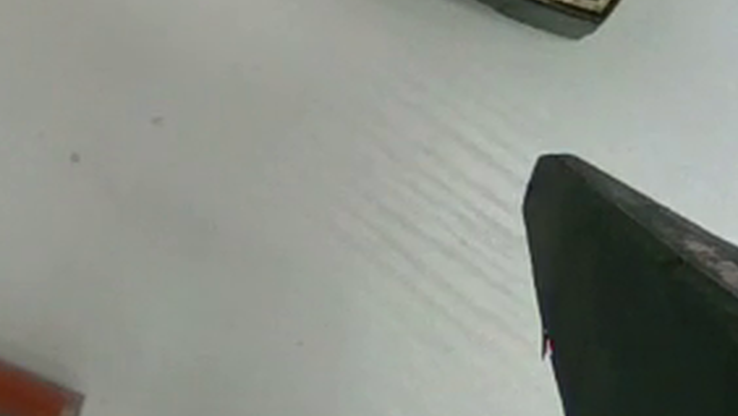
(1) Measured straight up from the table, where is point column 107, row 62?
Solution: Approx. 0.0 inches
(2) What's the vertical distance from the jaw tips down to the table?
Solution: Approx. 4.3 inches
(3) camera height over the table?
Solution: Approx. 10.2 inches
